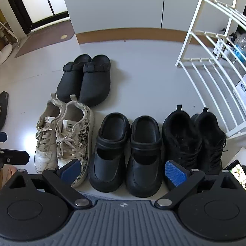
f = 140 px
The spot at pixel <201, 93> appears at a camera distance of 54.7 centimetres.
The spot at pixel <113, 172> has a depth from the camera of 37.2 centimetres.
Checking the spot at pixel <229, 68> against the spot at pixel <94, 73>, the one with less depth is the spot at pixel <94, 73>.
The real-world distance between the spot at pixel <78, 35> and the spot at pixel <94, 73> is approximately 39.8 centimetres.
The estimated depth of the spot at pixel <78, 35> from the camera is 69.3 centimetres.
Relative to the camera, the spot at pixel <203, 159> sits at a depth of 35.9 centimetres.
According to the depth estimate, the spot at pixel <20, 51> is 87.4 centimetres from the camera.
